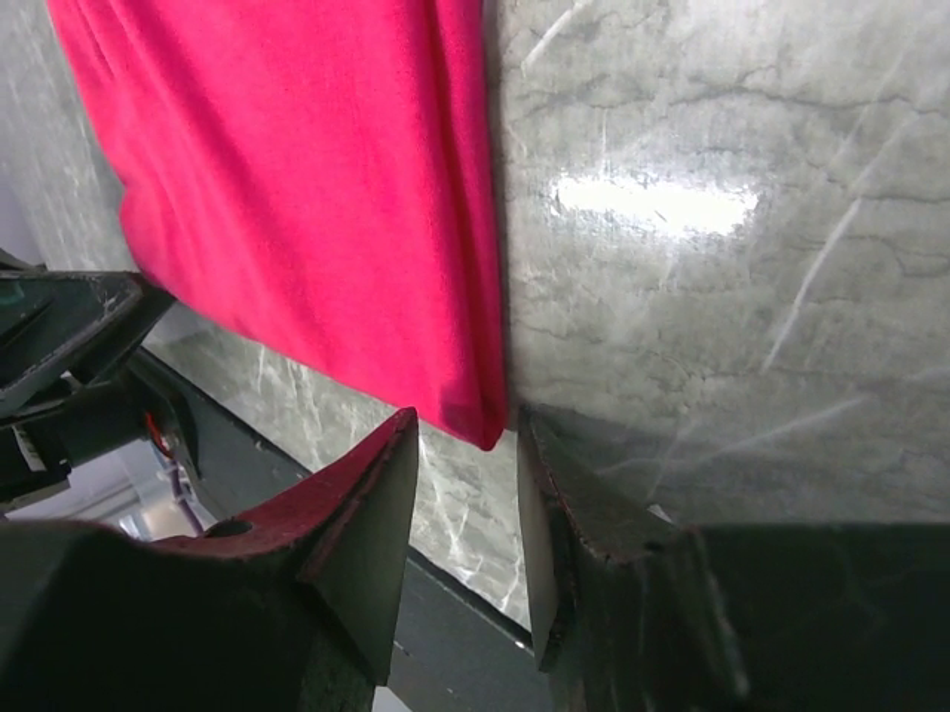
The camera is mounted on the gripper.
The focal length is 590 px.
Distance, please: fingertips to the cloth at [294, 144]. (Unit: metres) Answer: 0.089 metres from the fingertips.
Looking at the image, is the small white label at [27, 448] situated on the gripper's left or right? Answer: Left, I think.
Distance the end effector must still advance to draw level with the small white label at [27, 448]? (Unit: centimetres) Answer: Close to 11.1 centimetres.
